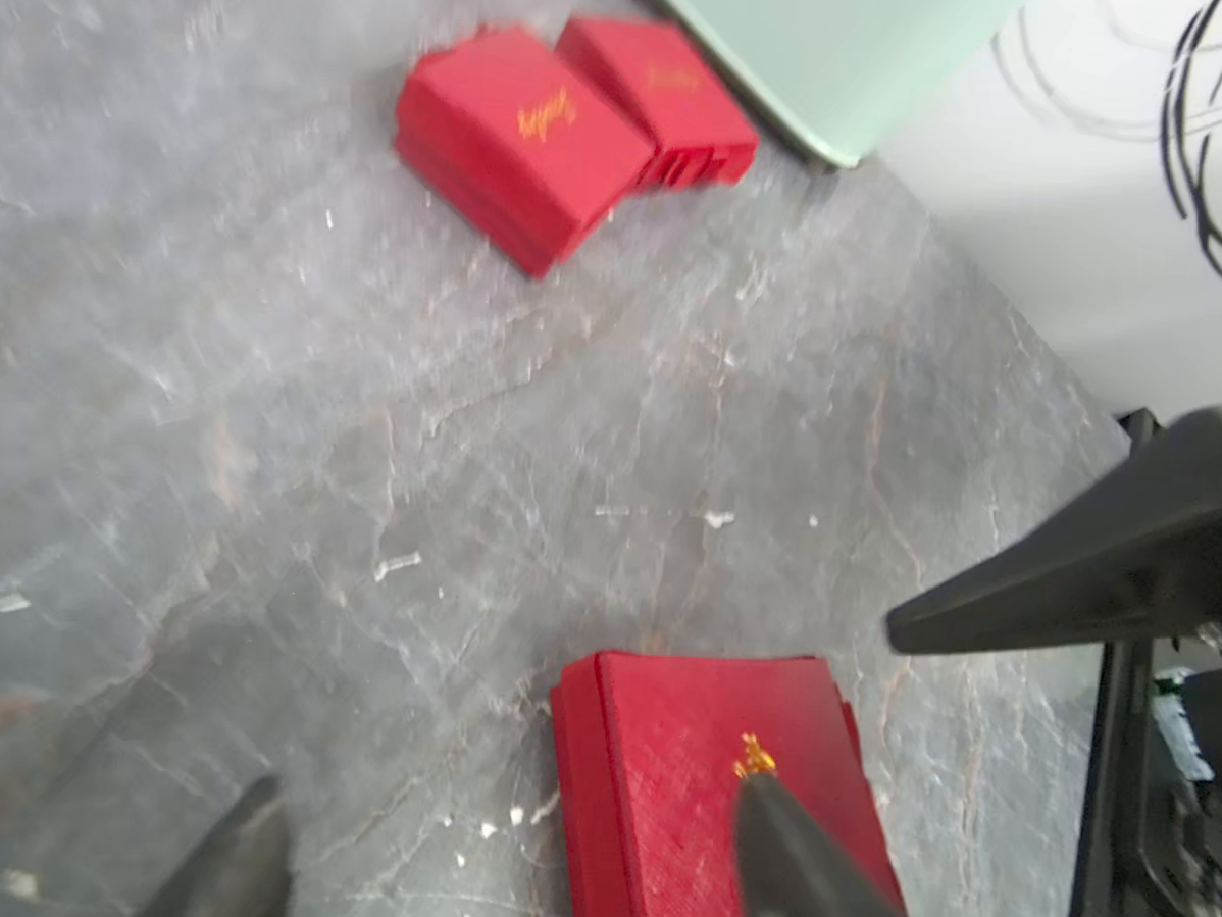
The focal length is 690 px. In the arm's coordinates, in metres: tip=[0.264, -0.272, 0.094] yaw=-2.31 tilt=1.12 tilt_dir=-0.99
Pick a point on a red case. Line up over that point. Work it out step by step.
Red case: at (650, 719)
Where the gripper would land: (333, 840)
Error right in the image ≈ 0.068 m
Error up in the image ≈ 0.024 m
Image right, in the arm's axes = (cos(yaw), sin(yaw)) = (cos(-2.31), sin(-2.31)) = (-0.674, -0.739)
Image up, in the arm's axes = (-sin(yaw), cos(yaw)) = (0.739, -0.674)
Move = error right · image right + error up · image up = 0.068 · (-0.674, -0.739) + 0.024 · (0.739, -0.674) = (-0.028, -0.066) m
Goal = tip + move = (0.264, -0.272) + (-0.028, -0.066) = (0.236, -0.338) m
Length of the move = √((-0.028)² + (-0.066)²) = 0.072 m
Already lined up (within 0.02 m)? 0.072 ≥ 0.02, so no
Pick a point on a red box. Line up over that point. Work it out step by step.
Red box: at (643, 64)
Where the gripper would land: (333, 840)
Error right in the image ≈ 0.099 m
Error up in the image ≈ 0.314 m
Image right, in the arm's axes = (cos(yaw), sin(yaw)) = (cos(-2.31), sin(-2.31)) = (-0.674, -0.739)
Image up, in the arm's axes = (-sin(yaw), cos(yaw)) = (0.739, -0.674)
Move = error right · image right + error up · image up = 0.099 · (-0.674, -0.739) + 0.314 · (0.739, -0.674) = (0.165, -0.285) m
Goal = tip + move = (0.264, -0.272) + (0.165, -0.285) = (0.429, -0.557) m
Length of the move = √(0.165² + (-0.285)²) = 0.329 m
Already lined up (within 0.02 m)? 0.329 ≥ 0.02, so no
